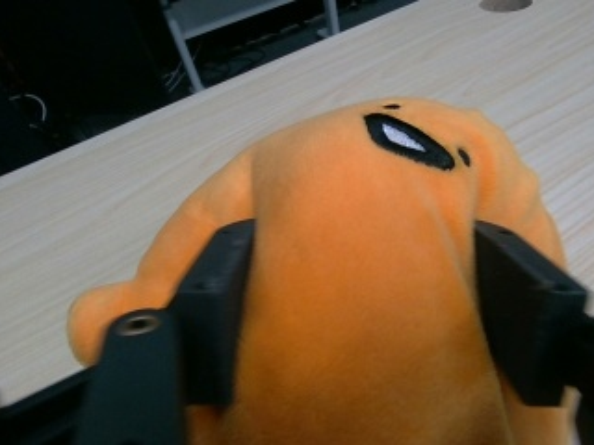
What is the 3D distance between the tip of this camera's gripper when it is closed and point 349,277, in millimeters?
30

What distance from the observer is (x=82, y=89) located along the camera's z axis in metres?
1.606

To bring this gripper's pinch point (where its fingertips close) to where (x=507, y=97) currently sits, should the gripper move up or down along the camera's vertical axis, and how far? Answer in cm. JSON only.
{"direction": "up", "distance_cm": 9.8}

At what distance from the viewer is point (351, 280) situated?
0.083 m

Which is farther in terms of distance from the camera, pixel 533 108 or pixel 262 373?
pixel 533 108

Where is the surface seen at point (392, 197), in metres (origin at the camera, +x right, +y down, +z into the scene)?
(0.022, -0.006, 0.090)

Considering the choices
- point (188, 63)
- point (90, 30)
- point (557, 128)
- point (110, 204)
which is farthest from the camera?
point (188, 63)

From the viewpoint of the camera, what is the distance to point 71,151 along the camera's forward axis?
1.173 feet

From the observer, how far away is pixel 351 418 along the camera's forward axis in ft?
0.252

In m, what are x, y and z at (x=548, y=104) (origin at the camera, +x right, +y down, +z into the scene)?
(0.173, -0.081, 0.264)

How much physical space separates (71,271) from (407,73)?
0.288 meters

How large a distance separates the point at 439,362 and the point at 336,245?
31 millimetres

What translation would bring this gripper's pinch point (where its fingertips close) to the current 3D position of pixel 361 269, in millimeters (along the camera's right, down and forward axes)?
(-4, 2, -29)

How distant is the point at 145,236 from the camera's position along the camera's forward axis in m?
0.257

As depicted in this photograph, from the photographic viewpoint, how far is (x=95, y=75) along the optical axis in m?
1.555

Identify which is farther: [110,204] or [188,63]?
[188,63]

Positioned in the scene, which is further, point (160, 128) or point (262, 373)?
point (160, 128)

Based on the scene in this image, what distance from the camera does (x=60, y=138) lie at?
60.80 inches

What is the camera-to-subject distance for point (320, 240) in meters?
0.087

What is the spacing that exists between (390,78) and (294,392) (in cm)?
30.7

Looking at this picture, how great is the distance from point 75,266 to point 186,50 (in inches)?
68.92

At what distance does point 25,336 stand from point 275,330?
0.199 meters

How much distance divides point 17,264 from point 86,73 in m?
1.541

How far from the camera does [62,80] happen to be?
1.583 m

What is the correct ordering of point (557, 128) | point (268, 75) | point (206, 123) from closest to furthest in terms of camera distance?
point (557, 128) → point (206, 123) → point (268, 75)

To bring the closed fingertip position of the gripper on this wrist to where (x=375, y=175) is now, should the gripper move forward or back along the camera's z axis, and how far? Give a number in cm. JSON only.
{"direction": "back", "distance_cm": 2.0}

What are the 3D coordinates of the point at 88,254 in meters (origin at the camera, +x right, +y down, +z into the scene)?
(-0.128, 0.020, 0.257)
